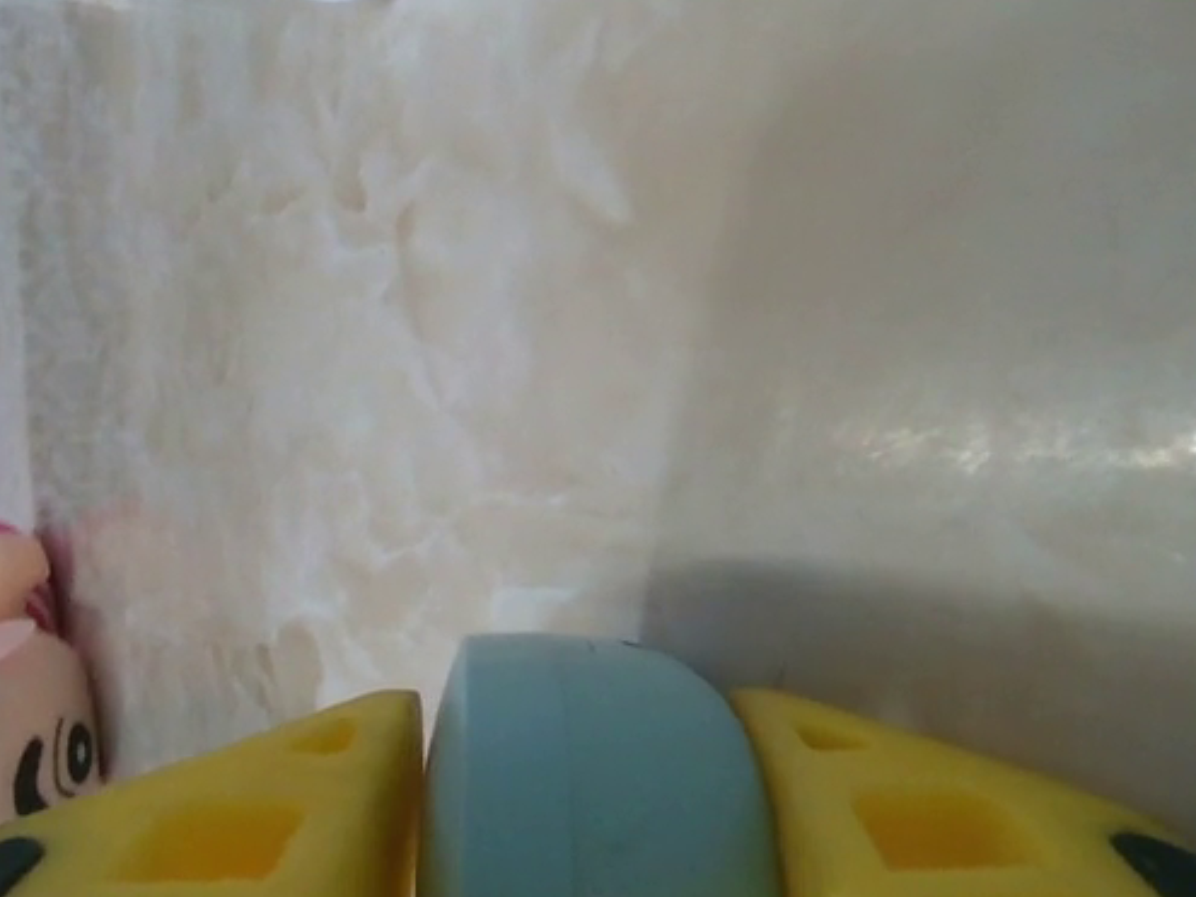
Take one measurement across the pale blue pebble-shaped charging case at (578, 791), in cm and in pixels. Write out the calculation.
Actual size ≈ 2.8 cm
Edges: (428, 791), (762, 791)
Apparent size = 762 - 428 = 334 px
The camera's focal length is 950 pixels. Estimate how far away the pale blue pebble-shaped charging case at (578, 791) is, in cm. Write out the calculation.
Depth = focal length × actual size / apparent size = 950 × 2.8 / 334 = 8.0 cm
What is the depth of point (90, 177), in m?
0.337
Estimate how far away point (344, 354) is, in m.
0.179
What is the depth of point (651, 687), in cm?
8.5
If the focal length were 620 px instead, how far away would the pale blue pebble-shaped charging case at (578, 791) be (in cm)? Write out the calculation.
Depth = focal length × actual size / apparent size = 620 × 2.8 / 334 = 5.2 cm
